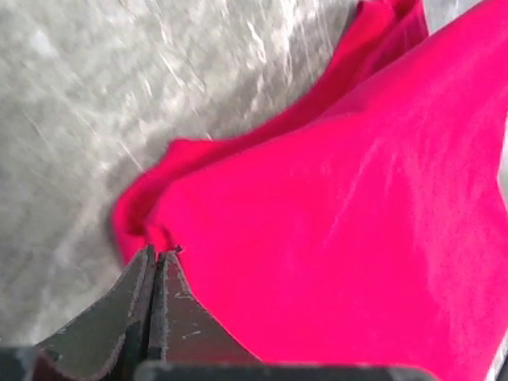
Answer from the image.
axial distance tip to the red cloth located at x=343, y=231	61 mm
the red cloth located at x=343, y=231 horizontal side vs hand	right
